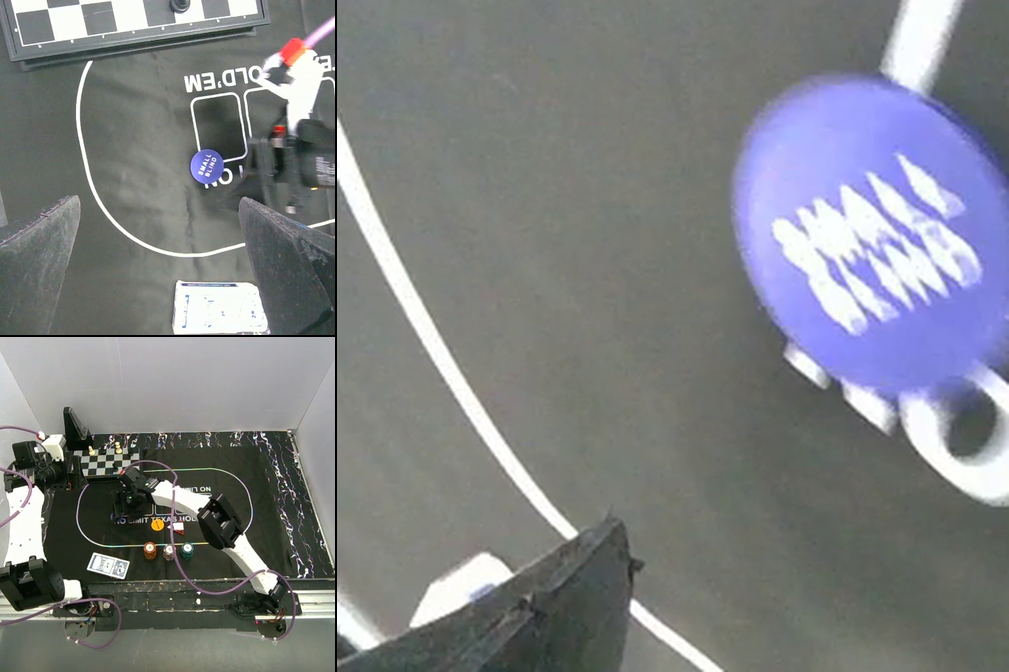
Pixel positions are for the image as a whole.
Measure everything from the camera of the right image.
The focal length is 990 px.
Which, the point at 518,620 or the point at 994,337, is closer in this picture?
the point at 518,620

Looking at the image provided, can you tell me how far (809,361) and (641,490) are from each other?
0.064m

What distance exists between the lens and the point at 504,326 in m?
0.221

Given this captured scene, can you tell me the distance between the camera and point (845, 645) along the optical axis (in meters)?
0.186

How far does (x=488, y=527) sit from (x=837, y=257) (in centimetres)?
15.4

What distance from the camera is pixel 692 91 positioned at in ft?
0.512

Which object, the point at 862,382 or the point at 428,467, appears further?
the point at 428,467

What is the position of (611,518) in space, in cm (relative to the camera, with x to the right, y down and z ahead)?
(-1.3, 4.1, 22.4)

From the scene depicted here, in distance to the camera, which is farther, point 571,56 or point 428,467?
point 428,467

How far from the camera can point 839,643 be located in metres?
0.187

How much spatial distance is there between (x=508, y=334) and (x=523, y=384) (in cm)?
1.2

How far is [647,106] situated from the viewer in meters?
0.165

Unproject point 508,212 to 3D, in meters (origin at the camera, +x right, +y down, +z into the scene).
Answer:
(-0.031, -0.024, 0.203)

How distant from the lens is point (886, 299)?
0.142 meters

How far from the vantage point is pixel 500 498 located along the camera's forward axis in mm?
255

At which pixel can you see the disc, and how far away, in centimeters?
[884, 236], 13.8 centimeters

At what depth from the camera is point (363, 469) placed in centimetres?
30.4

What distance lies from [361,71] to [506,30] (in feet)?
0.164
